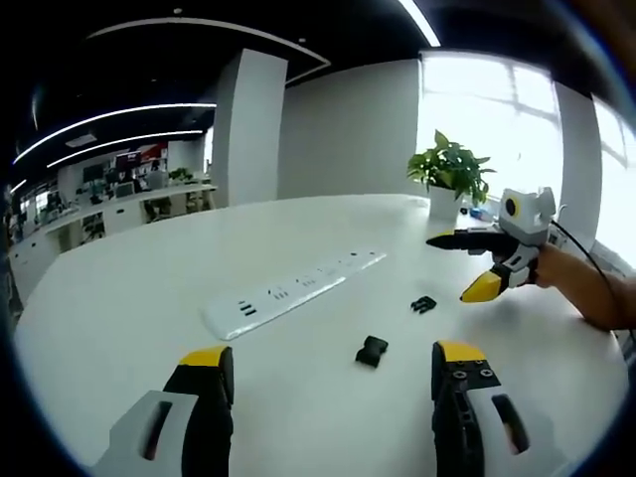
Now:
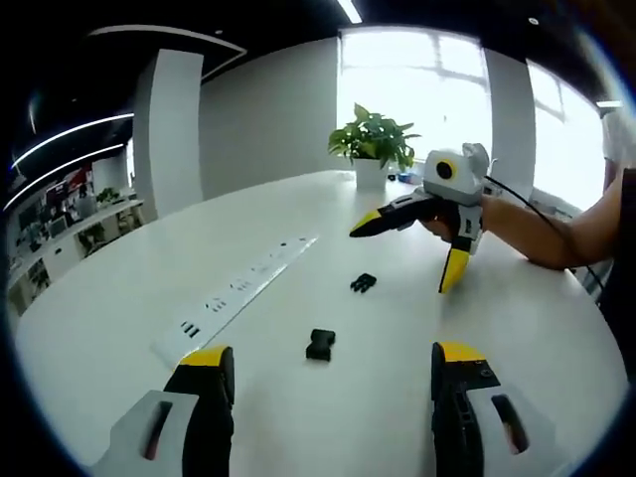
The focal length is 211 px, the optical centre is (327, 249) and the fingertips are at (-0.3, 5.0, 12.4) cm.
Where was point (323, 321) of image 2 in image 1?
[378, 330]
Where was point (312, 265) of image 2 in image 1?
[376, 279]
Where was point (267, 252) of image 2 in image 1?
[336, 258]
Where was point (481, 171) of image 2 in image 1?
[546, 214]
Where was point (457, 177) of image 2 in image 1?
[520, 214]
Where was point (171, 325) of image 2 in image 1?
[228, 300]
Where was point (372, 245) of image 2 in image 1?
[437, 273]
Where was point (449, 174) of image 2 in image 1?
[513, 211]
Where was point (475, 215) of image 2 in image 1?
[529, 254]
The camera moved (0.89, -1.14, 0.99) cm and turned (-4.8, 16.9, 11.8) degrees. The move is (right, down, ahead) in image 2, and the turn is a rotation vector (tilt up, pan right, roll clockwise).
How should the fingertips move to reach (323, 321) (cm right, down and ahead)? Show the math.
Same point in image 1: (378, 330)
Lens distortion: too large to triangulate
Depth ≈ 19.0 cm
Right of the camera ≈ -0.4 cm
Down from the camera ≈ 6.7 cm
Offset = (right, down, depth) - fingertips = (-0.4, 6.7, 19.0) - (-0.3, 5.0, 12.4) = (-0.1, 1.7, 6.6) cm
Between the fingers? no
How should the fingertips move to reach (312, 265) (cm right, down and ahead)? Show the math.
Same point in image 1: (376, 279)
Lens distortion: small
Corrected for the turn = (376, 279) rotated by (4.8, -16.9, -11.8) degrees = (316, 257)
Shift in y = 257 - 265 = -8 px, too small to triangulate
Depth ≈ 28.3 cm
Right of the camera = (x - centre x) * depth / focal length = (312 - 327) * 28.3 / 211 = -2.0 cm
Down from the camera = (y - centre y) * depth / focal length = (265 - 249) * 28.3 / 211 = 2.1 cm
Offset = (right, down, depth) - fingertips = (-2.0, 2.1, 28.3) - (-0.3, 5.0, 12.4) = (-1.7, -2.9, 15.9) cm
Between the fingers? no
